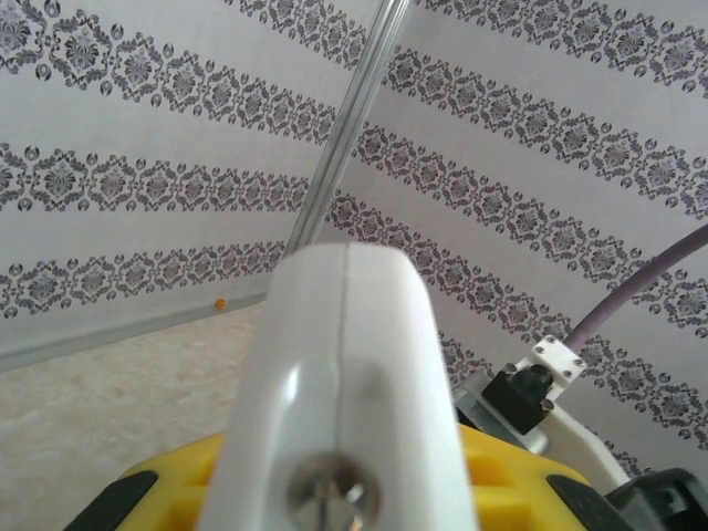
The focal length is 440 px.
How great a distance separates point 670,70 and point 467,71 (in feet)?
0.882

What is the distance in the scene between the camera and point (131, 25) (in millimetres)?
438

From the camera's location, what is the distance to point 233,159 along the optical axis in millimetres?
644

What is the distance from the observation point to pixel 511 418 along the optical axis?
0.557ft

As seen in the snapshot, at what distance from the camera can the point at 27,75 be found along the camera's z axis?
1.282 feet

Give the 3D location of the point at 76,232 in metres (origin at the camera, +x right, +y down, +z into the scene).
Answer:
(-0.315, -0.042, 0.504)

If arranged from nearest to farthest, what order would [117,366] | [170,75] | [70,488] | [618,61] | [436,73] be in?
[70,488], [170,75], [117,366], [618,61], [436,73]

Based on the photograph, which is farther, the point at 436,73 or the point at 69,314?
the point at 436,73

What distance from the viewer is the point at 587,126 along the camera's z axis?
0.613 m

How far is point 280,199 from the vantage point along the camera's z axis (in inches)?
30.71

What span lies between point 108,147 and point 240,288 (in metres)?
0.383

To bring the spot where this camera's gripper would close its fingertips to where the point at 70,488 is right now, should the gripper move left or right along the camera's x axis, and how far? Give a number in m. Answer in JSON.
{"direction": "left", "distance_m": 0.249}

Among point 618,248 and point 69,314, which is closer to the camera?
point 69,314

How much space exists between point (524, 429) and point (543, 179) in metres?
0.569

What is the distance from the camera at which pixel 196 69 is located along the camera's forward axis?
0.520 m

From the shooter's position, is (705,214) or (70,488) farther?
(705,214)

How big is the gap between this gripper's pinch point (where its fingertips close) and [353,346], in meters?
0.037

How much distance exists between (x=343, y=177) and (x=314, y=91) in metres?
0.173

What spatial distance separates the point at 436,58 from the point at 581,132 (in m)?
0.258

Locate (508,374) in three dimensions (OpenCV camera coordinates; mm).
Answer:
(66, 43, 176)

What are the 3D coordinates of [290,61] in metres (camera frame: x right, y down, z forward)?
(-0.082, -0.302, 0.630)

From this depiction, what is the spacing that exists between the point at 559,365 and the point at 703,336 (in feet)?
1.814

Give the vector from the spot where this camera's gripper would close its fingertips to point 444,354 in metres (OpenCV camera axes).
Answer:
(0.170, 0.115, 0.668)

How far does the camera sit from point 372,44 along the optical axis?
74.0 cm

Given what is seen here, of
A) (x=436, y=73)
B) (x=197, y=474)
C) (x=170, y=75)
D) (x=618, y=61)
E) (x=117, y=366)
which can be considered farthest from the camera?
(x=436, y=73)

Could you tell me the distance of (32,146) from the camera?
423 millimetres

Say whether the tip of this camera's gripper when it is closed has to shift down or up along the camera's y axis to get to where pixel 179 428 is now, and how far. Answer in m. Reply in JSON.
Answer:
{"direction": "down", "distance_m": 0.147}
